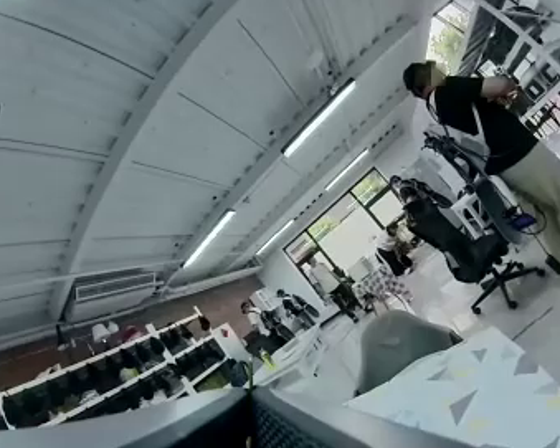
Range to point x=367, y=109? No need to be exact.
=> 440 centimetres
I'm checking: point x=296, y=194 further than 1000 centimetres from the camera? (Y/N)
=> N
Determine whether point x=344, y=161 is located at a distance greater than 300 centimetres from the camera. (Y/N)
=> Y
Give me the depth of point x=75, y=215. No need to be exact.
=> 196 centimetres
